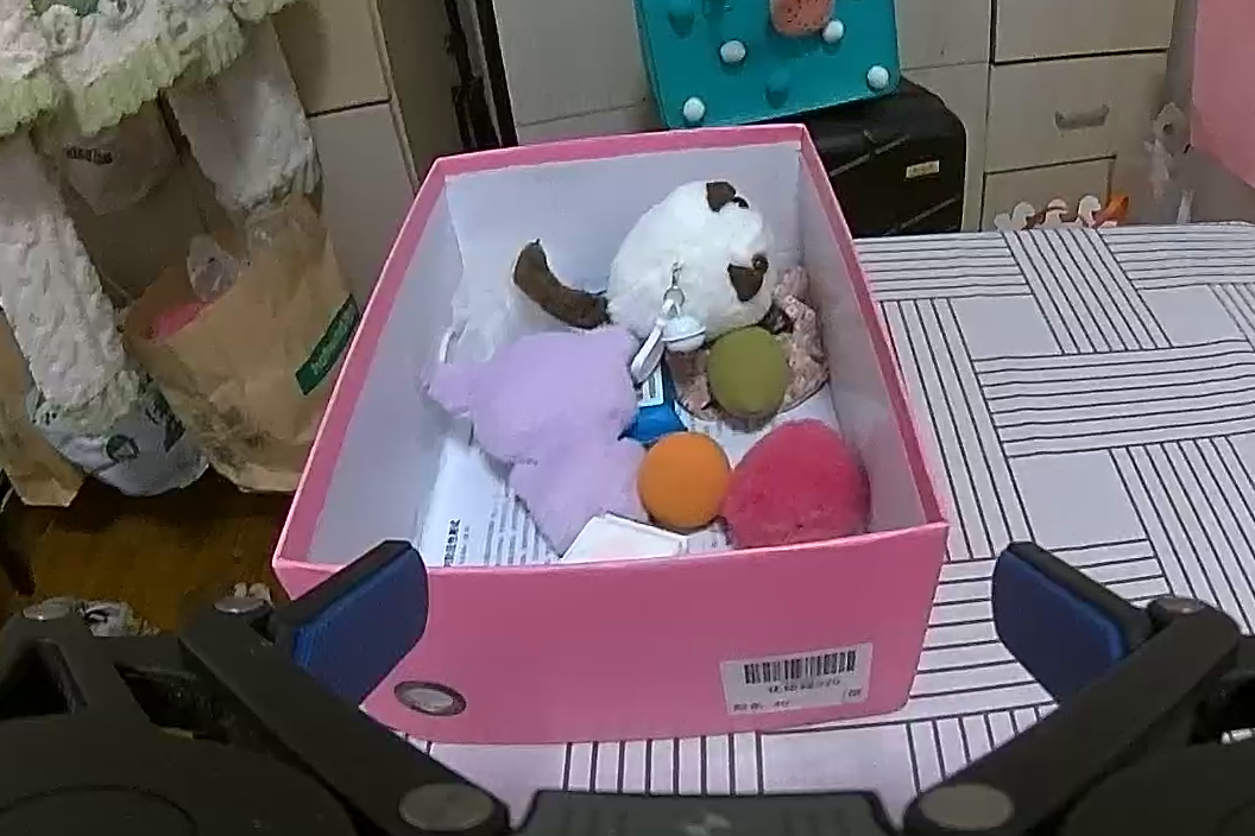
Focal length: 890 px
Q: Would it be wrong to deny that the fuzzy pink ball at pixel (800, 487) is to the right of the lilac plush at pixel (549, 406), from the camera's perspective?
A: yes
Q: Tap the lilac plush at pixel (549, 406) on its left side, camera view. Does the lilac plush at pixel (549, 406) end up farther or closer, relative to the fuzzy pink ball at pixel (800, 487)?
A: closer
